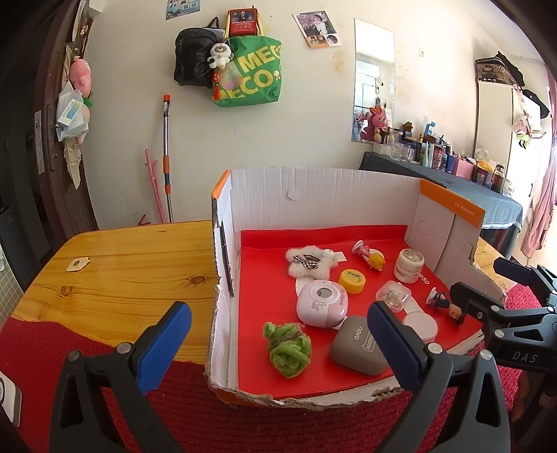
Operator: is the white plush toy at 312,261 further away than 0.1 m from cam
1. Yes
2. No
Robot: 1. Yes
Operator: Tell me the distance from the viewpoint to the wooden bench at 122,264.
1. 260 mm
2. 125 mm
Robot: 1. 260 mm
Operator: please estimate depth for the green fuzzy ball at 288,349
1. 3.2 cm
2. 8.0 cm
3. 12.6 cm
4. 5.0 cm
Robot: 3. 12.6 cm
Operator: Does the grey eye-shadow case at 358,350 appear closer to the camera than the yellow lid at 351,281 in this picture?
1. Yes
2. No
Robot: 1. Yes
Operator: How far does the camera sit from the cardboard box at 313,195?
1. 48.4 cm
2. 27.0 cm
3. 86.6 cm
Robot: 2. 27.0 cm
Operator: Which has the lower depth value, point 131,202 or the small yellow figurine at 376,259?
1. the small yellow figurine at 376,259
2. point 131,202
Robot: 1. the small yellow figurine at 376,259
